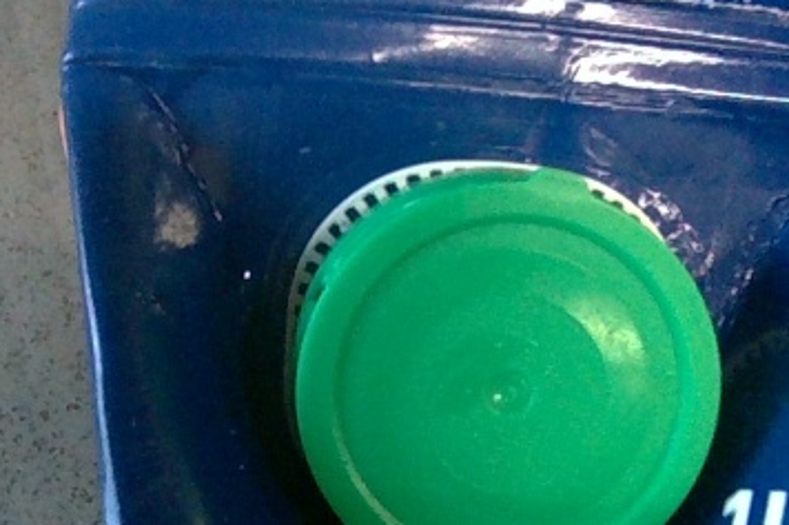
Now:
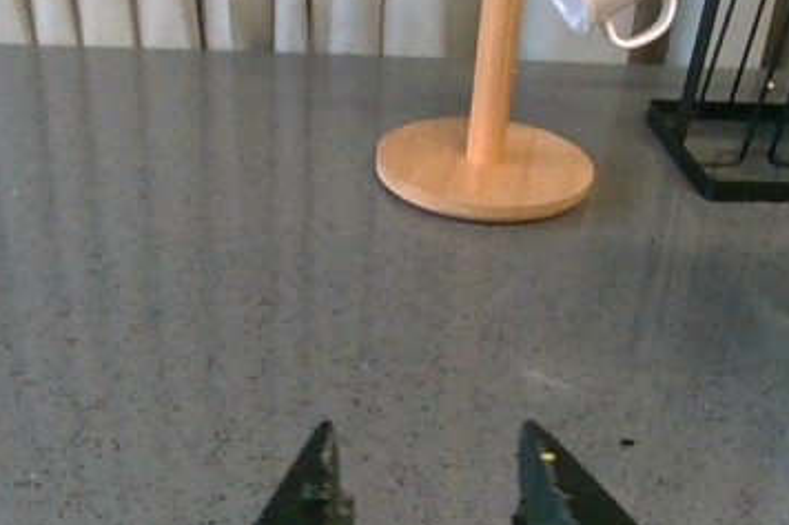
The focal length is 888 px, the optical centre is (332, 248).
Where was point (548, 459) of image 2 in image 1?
on the gripper
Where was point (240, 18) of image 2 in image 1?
out of view
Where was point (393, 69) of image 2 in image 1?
out of view
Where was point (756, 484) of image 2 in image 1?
out of view
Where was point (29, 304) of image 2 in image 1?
out of view
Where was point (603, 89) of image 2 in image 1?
out of view
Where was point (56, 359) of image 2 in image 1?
out of view
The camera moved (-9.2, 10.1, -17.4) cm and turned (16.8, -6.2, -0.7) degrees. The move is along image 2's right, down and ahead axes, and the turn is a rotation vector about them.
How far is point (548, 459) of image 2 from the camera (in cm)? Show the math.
Same point in image 1: it moves with the camera, so can't triangulate
Depth by eye ≈ 8.8 cm
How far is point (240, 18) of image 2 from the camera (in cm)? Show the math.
Same point in image 1: out of view, so can't triangulate
Depth by eye ≈ 72.2 cm
